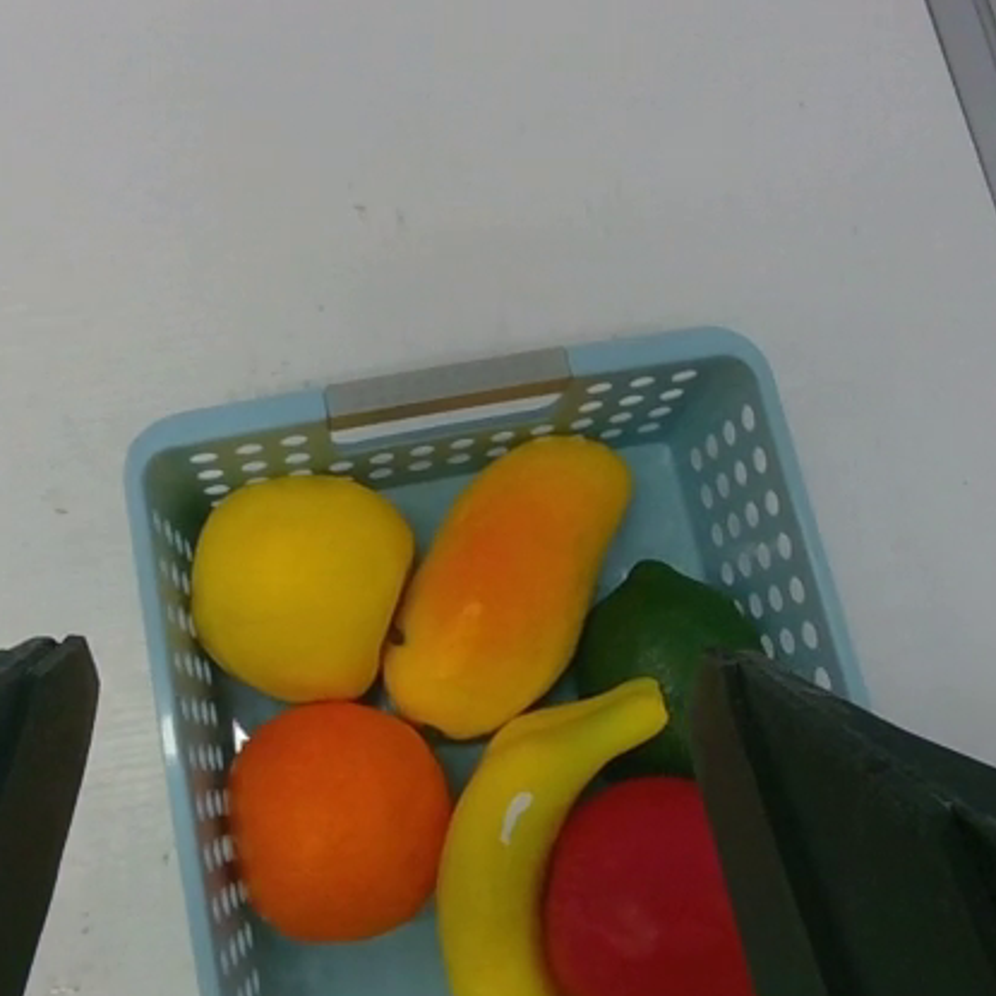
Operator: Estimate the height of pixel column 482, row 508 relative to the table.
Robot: 50 millimetres
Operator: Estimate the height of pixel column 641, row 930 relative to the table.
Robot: 97 millimetres
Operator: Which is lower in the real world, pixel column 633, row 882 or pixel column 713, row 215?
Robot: Pixel column 713, row 215
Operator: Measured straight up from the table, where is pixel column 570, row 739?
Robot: 76 millimetres
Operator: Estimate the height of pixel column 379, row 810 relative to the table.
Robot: 71 millimetres
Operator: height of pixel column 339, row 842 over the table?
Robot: 73 millimetres
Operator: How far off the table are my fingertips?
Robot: 246 millimetres
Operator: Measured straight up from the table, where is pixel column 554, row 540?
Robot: 56 millimetres
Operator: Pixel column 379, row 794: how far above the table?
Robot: 70 millimetres
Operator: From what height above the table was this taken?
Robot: 396 millimetres
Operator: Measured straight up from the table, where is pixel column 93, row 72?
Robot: 0 millimetres
